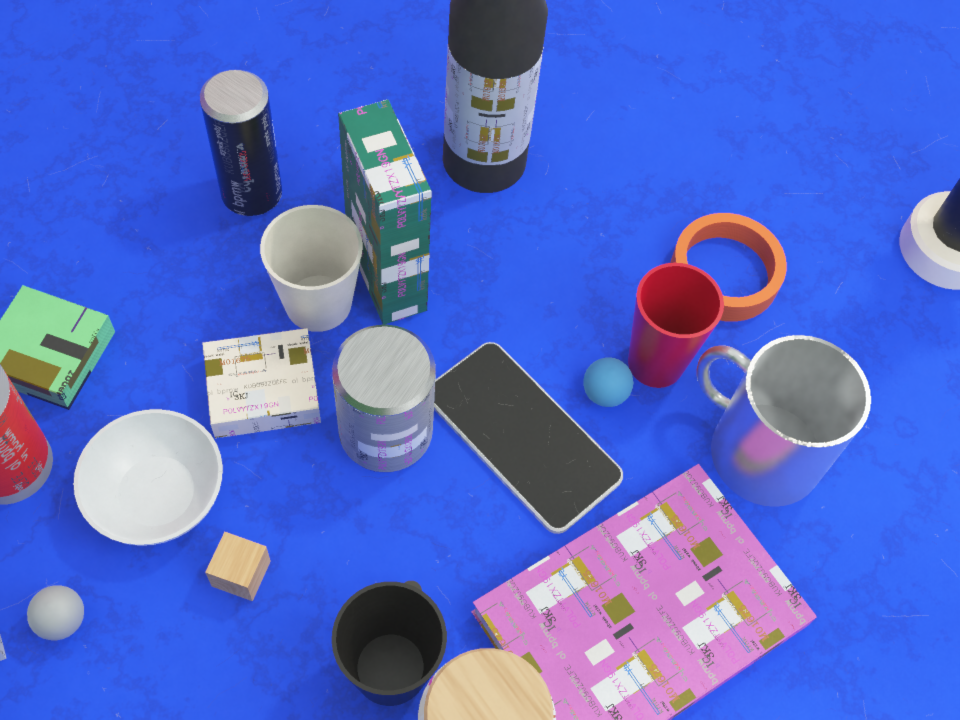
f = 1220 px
Q1. Find the real distance, not the image one, between the box seen at (51, 345) and the ball seen at (608, 382). Measure in inches.
A1. Around 17.2 in

Q2. Camera distance of the point at (479, 434), in inches?
A2. Around 37.8 in

Q3. How far from the can seen at (242, 141) is the point at (743, 426), in inches?
A3. Around 17.5 in

Q4. How far off is the ball seen at (608, 382) from whoever took this picture, in inches?
A4. Around 37.7 in

Q5. How far away from the viewer does the cup seen at (313, 260) sit, in inches?
A5. Around 39.8 in

Q6. Estimate depth: the box seen at (51, 345). Measure in inches.
A6. Around 37.6 in

Q7. Looking at this photo, what's the depth of the point at (860, 275), in inches?
A7. Around 41.8 in

